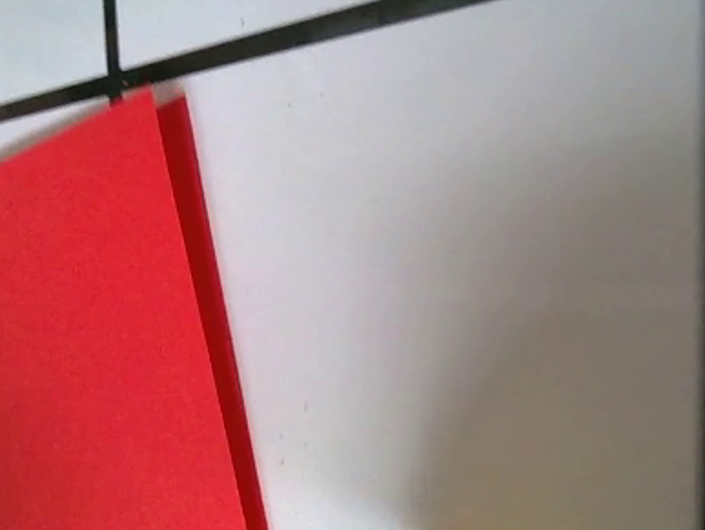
Q: Is the point at (x=325, y=403) in front of the point at (x=121, y=439), as seen from the camera? Reply YES or NO.
A: YES
Q: Could you estimate how far the paper at pixel (x=73, y=387) is from the camera? In mm, please. Number only.
A: 144
Q: Determine the distance from the point at (x=101, y=155) to the paper at pixel (x=73, y=387). In mm, please. Number only.
A: 47
